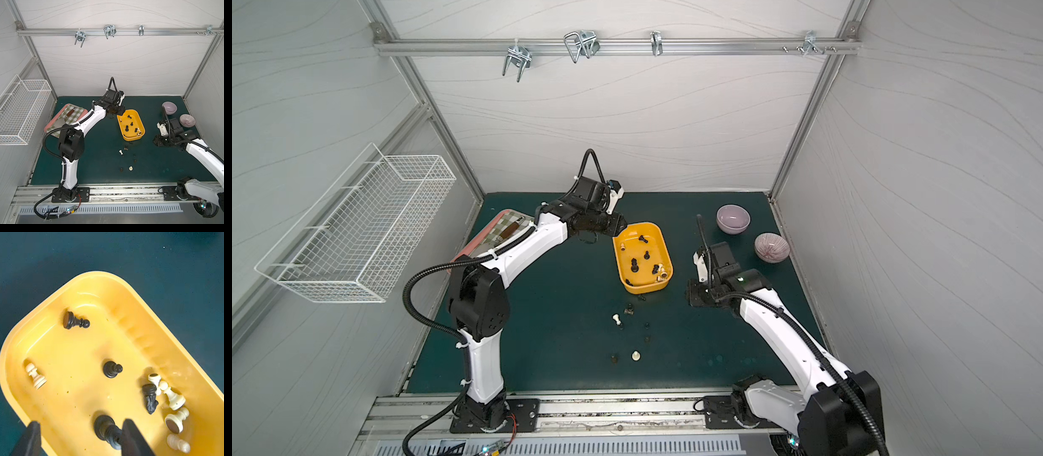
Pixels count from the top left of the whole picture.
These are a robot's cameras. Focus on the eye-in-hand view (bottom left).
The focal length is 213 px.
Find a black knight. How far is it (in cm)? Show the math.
Location: (150, 398)
Endpoints: (148, 384), (153, 412)
Size in pixels = √((153 - 148)² + (412 - 384)²) = 28 px
Actual size ≈ 3.3 cm
Distance = focal length · actual size / size in pixels = 213 · 3.3 / 28 = 25.1 cm
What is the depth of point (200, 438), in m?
0.250
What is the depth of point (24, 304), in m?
0.272
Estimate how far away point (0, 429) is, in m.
0.233
